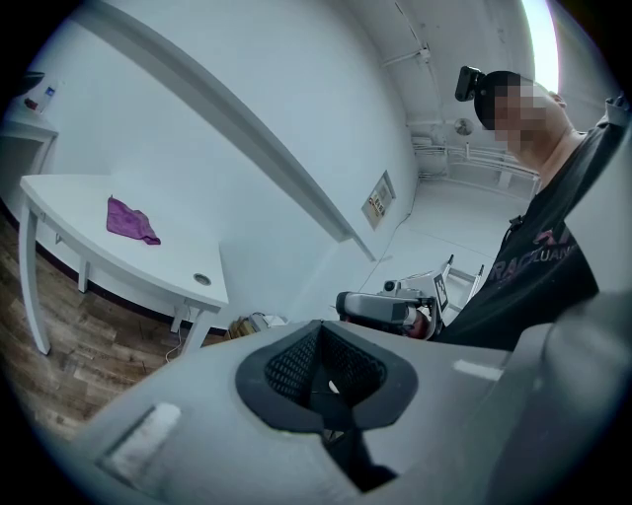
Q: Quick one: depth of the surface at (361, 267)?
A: I'd estimate 181.3 cm.
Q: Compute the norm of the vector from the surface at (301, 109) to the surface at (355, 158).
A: Looks like 57.2 cm.
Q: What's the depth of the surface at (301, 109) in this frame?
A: Close to 71.0 cm.
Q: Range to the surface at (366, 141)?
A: Estimated at 110.4 cm.
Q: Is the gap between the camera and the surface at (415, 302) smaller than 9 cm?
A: nope
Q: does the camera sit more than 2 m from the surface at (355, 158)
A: nope
